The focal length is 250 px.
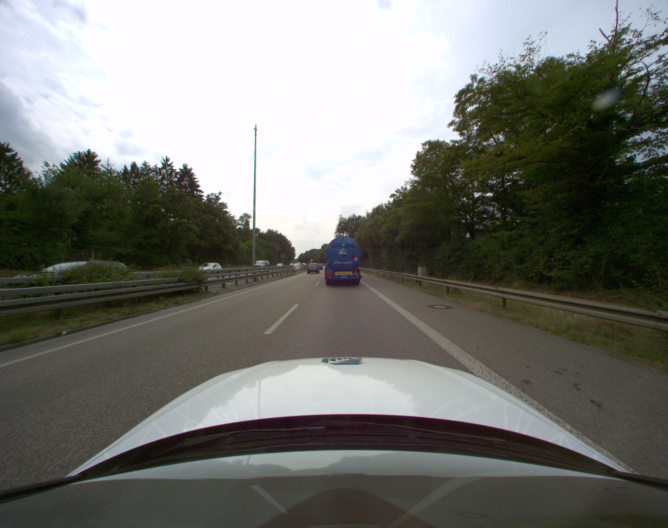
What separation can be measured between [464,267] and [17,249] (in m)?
32.3

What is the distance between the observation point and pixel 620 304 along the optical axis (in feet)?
14.9

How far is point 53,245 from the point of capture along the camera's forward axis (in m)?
22.4

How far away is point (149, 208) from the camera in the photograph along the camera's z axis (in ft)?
105

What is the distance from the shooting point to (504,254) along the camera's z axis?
13125 millimetres

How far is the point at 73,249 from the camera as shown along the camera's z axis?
31081mm

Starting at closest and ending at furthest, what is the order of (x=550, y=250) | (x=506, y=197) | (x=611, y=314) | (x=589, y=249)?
1. (x=611, y=314)
2. (x=589, y=249)
3. (x=550, y=250)
4. (x=506, y=197)

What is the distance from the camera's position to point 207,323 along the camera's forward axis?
664cm

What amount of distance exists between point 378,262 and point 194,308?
42140 millimetres

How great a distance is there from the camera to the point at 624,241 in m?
7.58

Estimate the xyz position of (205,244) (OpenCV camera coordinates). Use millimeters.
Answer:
(-22751, -3104, 42650)

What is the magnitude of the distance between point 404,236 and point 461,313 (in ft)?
54.6

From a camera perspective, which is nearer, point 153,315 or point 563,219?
point 153,315

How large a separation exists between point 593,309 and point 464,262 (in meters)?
11.7

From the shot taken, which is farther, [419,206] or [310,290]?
[419,206]

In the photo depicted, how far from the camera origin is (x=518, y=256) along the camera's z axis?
47.1ft

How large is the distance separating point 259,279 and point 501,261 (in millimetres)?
19097

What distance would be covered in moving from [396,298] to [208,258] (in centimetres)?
4501

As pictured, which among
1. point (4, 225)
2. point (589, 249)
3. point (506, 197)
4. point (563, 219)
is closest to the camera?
point (589, 249)

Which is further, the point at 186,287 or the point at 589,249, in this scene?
the point at 186,287

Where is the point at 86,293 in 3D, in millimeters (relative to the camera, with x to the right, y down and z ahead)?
(-7205, 879, 7150)

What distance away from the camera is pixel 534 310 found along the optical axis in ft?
24.4

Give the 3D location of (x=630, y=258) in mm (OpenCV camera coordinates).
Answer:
(8422, -115, 7210)
